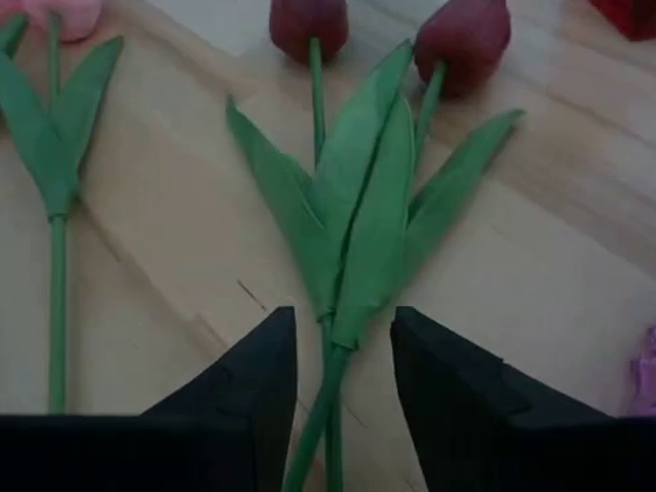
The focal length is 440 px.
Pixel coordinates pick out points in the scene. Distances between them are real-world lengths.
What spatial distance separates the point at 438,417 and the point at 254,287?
80 mm

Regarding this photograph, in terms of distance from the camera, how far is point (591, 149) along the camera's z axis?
165mm

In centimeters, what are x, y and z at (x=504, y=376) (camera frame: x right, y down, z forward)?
(2.8, 2.1, 7.1)

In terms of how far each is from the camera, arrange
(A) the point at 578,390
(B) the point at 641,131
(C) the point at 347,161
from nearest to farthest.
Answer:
1. (A) the point at 578,390
2. (C) the point at 347,161
3. (B) the point at 641,131

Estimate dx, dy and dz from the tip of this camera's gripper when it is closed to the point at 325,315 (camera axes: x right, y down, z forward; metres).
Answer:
(-0.006, 0.001, 0.021)

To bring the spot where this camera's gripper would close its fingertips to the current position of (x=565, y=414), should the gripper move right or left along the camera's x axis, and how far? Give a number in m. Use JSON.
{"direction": "right", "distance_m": 0.026}

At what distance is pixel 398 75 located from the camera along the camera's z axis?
16.4 cm

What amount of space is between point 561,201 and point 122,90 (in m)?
0.19

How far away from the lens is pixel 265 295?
14.2 centimetres

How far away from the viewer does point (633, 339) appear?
12.9 centimetres

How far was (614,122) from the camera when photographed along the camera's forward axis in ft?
0.56

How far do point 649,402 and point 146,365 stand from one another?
13.8 cm

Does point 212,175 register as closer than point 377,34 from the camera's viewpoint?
Yes

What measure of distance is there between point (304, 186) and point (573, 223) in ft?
0.30

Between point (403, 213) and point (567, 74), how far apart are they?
0.11 metres

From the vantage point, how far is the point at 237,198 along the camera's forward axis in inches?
6.40

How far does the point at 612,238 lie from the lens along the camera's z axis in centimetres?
14.6

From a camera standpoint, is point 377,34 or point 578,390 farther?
point 377,34

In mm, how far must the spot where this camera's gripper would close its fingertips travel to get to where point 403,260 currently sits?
38

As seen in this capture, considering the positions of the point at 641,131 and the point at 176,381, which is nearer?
the point at 176,381

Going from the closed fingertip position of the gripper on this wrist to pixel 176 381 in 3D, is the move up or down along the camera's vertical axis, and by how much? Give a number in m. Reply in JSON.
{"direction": "down", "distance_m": 0.022}

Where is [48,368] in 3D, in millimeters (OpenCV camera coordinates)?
(-88, 38, 133)

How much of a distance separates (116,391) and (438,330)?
0.10m

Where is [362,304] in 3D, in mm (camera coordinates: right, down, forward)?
(10, 17, 129)

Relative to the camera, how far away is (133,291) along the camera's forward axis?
0.476ft

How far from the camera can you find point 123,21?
22.7cm

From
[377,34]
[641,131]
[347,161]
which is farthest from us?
[377,34]
